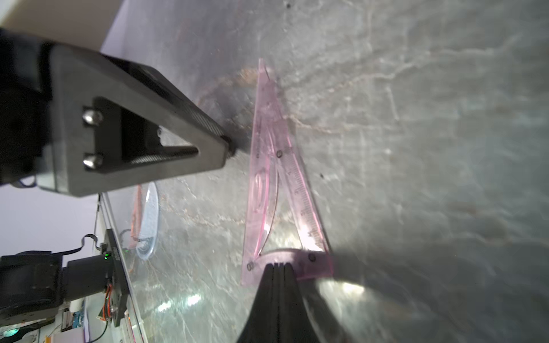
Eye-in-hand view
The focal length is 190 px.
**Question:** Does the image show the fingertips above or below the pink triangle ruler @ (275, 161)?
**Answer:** below

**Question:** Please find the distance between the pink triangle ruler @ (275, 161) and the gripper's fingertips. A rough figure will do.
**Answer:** 57 millimeters

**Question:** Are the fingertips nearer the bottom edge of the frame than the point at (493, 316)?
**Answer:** no

